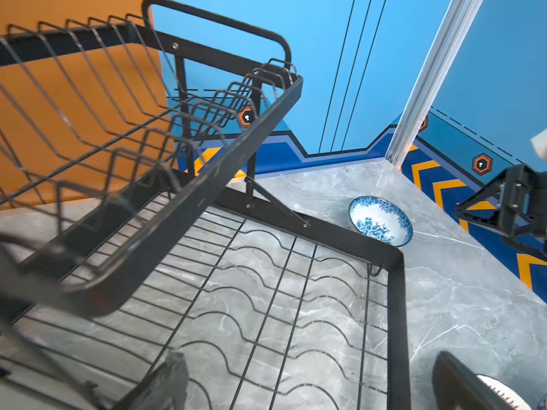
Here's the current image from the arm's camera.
If a person carried the white-blue floral bowl at pixel (380, 220) to the dish rack at pixel (123, 267), would they be moving it farther from the camera or closer to the camera?
closer
Horizontally, is the gripper to the left or right of the white-blue floral bowl at pixel (380, 220) in the frame?
left
If the robot picked up the dish rack at pixel (123, 267), would it need to carry it left or right to reach the white-blue floral bowl at pixel (380, 220)?
right
